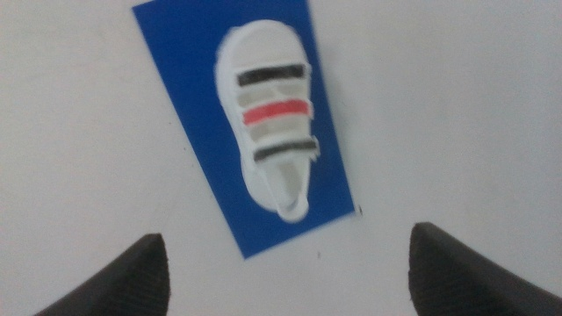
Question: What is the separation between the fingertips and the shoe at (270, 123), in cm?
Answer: Distance is 11.5 cm.

